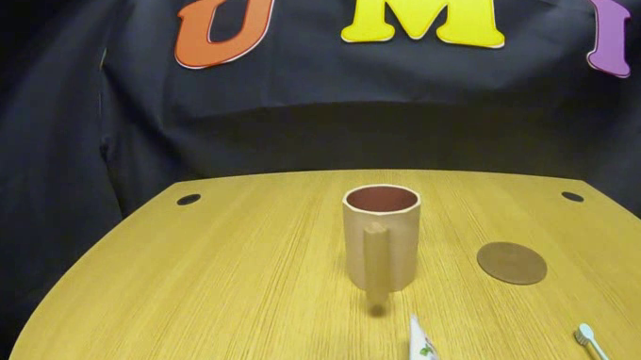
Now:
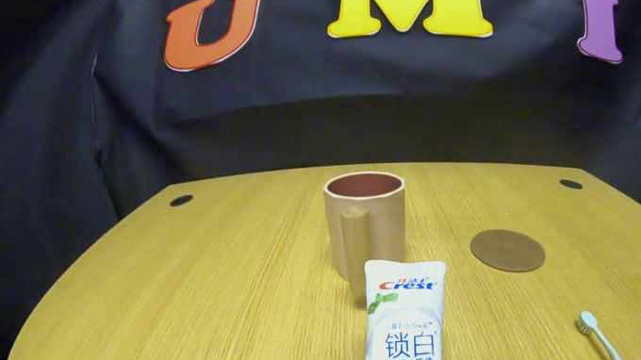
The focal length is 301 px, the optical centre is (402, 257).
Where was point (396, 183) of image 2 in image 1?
[412, 197]
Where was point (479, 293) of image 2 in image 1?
[485, 304]
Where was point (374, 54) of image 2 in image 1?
[386, 60]
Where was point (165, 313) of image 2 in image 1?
[179, 316]
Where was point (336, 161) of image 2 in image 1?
[344, 166]
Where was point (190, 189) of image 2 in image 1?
[198, 188]
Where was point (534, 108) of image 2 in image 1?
[540, 120]
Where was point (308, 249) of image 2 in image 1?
[321, 256]
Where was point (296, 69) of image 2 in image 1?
[308, 72]
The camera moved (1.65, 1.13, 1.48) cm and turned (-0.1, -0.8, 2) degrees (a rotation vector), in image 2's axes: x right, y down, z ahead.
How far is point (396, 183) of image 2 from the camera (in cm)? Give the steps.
Same point in image 1: (412, 197)
Lens distortion: too large to triangulate
Depth by eye: about 27.9 cm
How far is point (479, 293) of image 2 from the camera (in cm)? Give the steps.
Same point in image 1: (485, 304)
Lens distortion: too large to triangulate
Depth by eye: about 27.0 cm
